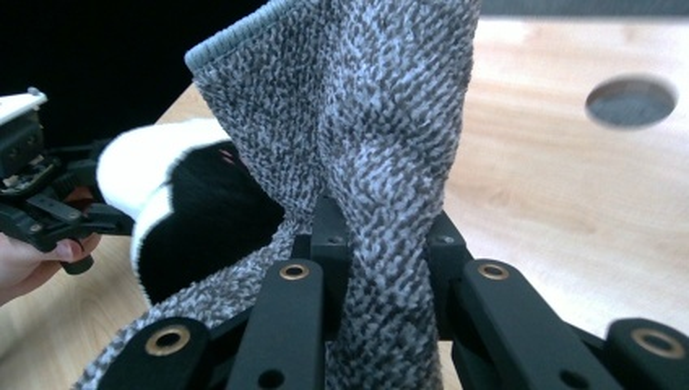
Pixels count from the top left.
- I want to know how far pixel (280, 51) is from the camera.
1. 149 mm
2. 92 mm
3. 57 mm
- 2.
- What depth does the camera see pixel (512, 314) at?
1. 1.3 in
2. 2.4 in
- 2.
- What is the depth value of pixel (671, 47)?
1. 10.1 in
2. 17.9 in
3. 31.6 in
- 1.
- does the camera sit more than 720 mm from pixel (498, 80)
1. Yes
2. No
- 2.
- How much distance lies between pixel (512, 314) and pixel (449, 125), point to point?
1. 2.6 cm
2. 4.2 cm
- 2.
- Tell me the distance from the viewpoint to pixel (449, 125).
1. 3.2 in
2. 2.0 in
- 1.
